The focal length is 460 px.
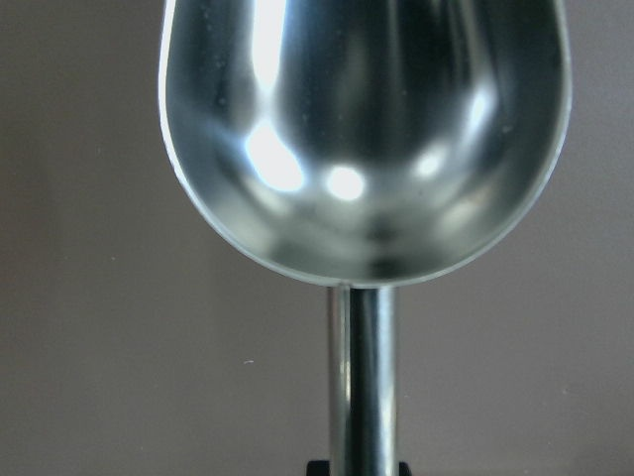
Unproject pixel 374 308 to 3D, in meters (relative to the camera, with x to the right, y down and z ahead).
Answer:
(0.013, 0.017, 0.107)

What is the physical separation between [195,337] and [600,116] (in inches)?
9.99

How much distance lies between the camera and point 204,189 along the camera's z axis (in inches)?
4.69

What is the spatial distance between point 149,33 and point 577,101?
223 mm

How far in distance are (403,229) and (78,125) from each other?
19.7 centimetres

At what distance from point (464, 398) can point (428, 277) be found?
0.193 meters

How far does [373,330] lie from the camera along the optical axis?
0.107m

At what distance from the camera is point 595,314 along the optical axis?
0.871ft

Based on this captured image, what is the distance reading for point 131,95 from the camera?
0.238 metres

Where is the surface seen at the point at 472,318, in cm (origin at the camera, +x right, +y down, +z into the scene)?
(8.9, 4.8, 26.6)

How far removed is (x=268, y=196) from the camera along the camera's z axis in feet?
0.424

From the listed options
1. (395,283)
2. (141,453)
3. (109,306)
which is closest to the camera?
(395,283)

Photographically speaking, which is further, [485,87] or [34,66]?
[34,66]

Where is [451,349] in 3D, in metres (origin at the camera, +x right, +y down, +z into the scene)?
(0.079, 0.067, 0.271)

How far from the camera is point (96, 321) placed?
26.7 centimetres

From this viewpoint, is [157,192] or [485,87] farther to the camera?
[157,192]

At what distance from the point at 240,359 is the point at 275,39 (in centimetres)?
19.6

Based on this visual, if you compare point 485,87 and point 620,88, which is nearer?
point 485,87

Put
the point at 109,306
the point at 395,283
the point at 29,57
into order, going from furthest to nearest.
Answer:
the point at 109,306 > the point at 29,57 > the point at 395,283

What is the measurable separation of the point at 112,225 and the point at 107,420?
12.4 centimetres

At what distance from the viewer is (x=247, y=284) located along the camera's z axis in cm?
26.2

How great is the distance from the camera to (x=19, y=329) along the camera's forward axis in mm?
269

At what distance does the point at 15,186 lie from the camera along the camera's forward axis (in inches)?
9.80
